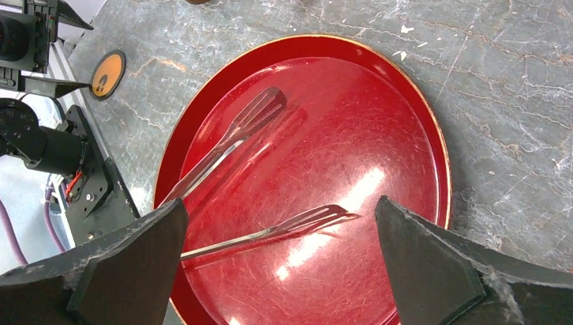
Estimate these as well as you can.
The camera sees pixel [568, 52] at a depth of 9.4 inches.
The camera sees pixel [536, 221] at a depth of 8.8 inches.
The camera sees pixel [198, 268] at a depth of 13.9 inches.
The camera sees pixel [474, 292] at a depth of 2.8 inches.
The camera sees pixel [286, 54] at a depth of 13.7 inches.
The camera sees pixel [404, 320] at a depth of 4.5 inches.
